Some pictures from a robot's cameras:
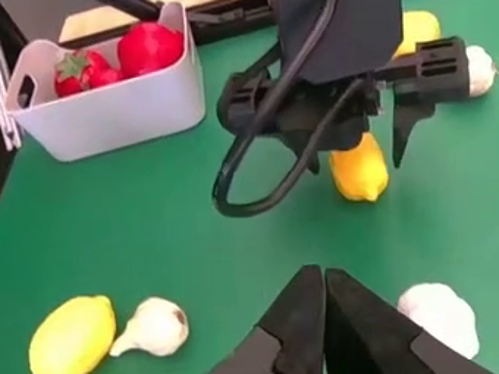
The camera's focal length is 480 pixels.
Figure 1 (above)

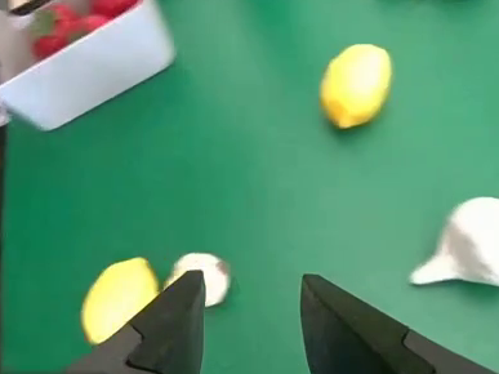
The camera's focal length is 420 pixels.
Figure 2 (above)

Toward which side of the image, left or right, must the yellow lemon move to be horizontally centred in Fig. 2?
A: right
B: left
B: left

